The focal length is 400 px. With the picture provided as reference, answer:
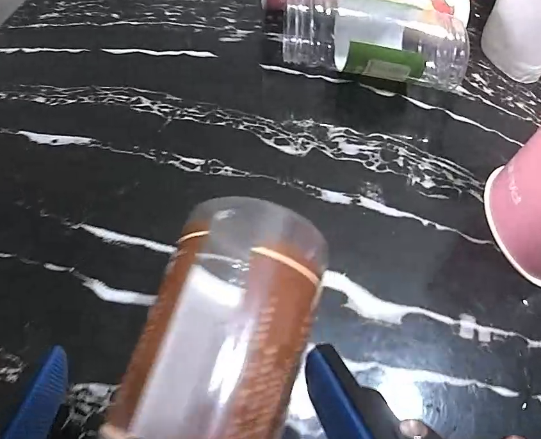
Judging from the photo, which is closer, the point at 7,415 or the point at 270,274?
the point at 7,415

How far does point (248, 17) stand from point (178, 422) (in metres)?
0.311

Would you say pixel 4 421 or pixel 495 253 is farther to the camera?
pixel 495 253

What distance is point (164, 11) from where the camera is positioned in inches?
12.15

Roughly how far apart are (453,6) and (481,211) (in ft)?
0.544

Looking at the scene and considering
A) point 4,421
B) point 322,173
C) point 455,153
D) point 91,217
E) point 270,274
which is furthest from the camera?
point 455,153

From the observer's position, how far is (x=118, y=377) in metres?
0.157

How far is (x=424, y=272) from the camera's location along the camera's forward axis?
0.199m

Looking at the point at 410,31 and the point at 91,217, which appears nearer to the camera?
the point at 91,217

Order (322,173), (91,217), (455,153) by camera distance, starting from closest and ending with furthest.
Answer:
(91,217) → (322,173) → (455,153)

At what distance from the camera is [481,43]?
0.329m

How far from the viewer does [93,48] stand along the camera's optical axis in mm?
276

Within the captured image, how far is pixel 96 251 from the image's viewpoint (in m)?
0.188

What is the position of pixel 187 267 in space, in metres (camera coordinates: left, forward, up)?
(0.026, 0.122, -0.015)

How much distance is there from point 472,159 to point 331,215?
12.1 centimetres

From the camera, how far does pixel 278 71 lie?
270 mm

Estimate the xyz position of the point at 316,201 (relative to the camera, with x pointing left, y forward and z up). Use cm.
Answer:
(-2.5, 21.5, 1.0)

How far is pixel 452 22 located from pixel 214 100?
0.184 meters

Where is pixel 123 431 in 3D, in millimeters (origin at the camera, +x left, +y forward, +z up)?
(40, 96, -62)

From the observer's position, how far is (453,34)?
0.232 metres

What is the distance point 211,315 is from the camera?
0.368 ft

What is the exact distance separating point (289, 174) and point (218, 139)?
48 mm

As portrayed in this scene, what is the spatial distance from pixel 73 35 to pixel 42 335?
26.1cm
